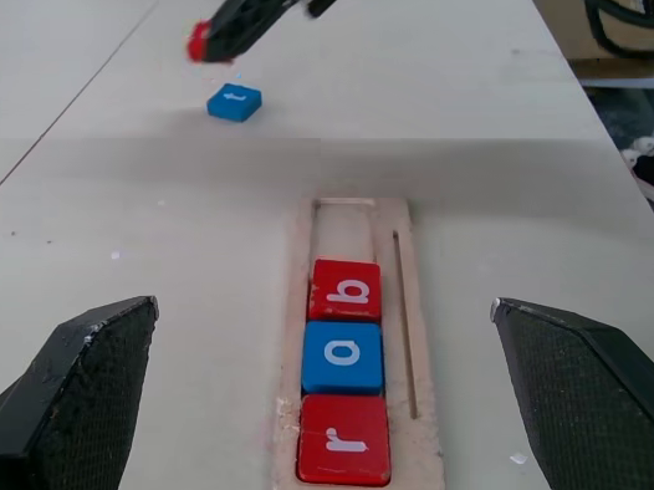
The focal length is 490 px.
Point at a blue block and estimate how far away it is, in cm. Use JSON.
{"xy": [235, 102], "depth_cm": 34.1}
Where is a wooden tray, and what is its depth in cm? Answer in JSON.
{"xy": [422, 391], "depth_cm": 18.9}
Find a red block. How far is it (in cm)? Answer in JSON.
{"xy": [345, 440], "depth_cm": 17.2}
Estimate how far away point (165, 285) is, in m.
0.24
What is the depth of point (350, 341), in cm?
20.1
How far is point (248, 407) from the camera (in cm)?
19.1
